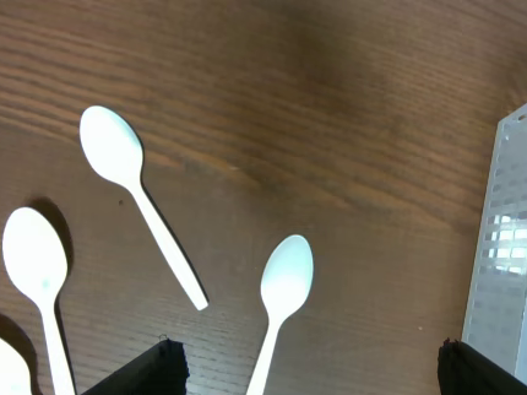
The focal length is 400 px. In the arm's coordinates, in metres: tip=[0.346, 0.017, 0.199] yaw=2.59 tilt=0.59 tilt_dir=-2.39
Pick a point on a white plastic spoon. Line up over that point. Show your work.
White plastic spoon: pixel (287, 276)
Spot straight below the gripper: (256, 294)
Offset right in the image: about 0.022 m
Offset up in the image: about 0.015 m
Image right, in the arm's axes = (cos(yaw), sin(yaw)) = (cos(2.59), sin(2.59)) = (-0.852, 0.524)
Image up, in the arm's axes = (-sin(yaw), cos(yaw)) = (-0.524, -0.852)
Move = offset right * image right + offset up * image up = 0.022 * (-0.852, 0.524) + 0.015 * (-0.524, -0.852) = (-0.027, -0.001) m
New position = tip + move = (0.346, 0.017) + (-0.027, -0.001) = (0.319, 0.016) m
Length of the move = sqrt((-0.027)^2 + (-0.001)^2) = 0.027 m
Lined up to begin with (within 0.02 m)? 0.027 >= 0.02, so no
